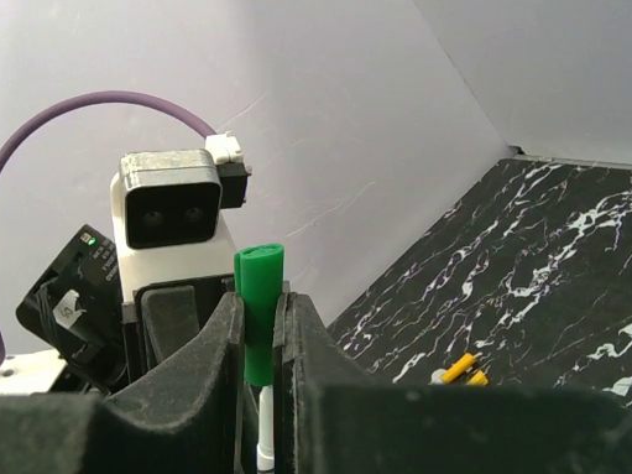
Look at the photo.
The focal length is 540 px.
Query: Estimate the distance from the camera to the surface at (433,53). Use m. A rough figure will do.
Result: 0.83
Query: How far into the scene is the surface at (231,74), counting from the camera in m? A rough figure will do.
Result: 0.74
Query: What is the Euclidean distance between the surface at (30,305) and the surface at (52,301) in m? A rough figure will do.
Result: 0.02
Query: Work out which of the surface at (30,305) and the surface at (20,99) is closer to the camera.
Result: surface at (30,305)
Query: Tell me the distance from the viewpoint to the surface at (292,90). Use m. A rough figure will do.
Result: 0.77
